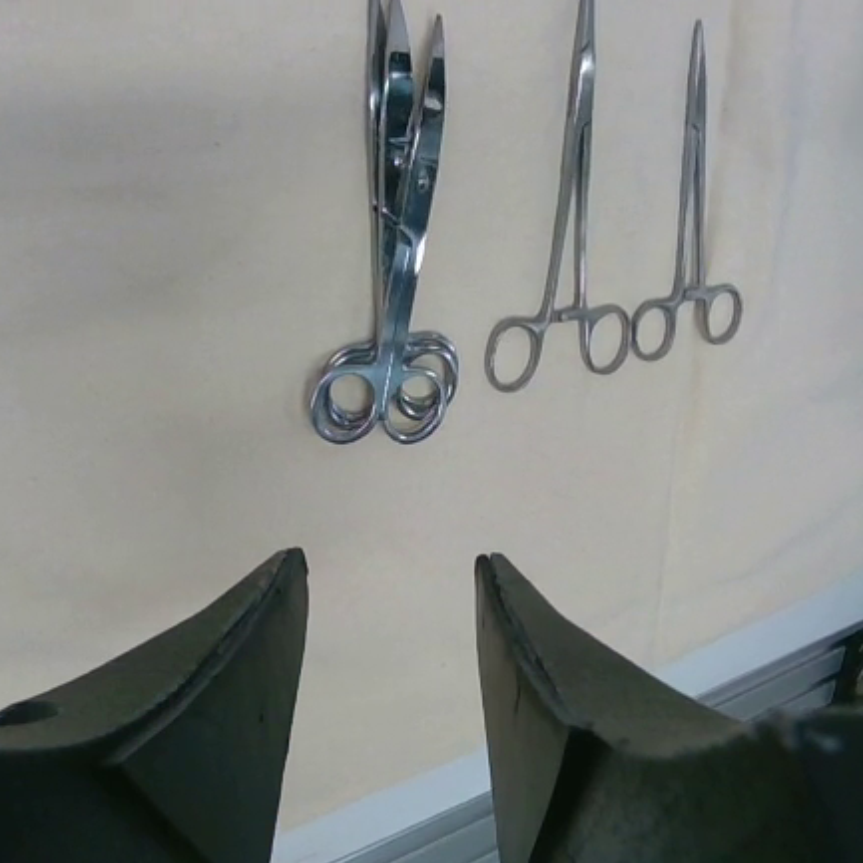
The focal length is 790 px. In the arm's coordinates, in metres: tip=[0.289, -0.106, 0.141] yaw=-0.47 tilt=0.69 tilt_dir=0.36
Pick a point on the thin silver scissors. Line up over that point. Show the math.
Thin silver scissors: at (576, 140)
Where the gripper would land: (220, 399)
Error right in the picture ≈ 0.134 m
Error up in the picture ≈ 0.077 m
Picture right, in the arm's axes = (cos(yaw), sin(yaw)) = (cos(-0.47), sin(-0.47)) = (0.892, -0.453)
Picture up, in the arm's axes = (-sin(yaw), cos(yaw)) = (0.453, 0.892)
Move = error right × picture right + error up × picture up = 0.134 × (0.892, -0.453) + 0.077 × (0.453, 0.892) = (0.154, 0.008) m
Target = tip + move = (0.289, -0.106) + (0.154, 0.008) = (0.443, -0.098) m
Distance to move = √(0.154² + 0.008²) = 0.154 m
Already lined up (within 0.02 m)? 0.154 ≥ 0.02, so no
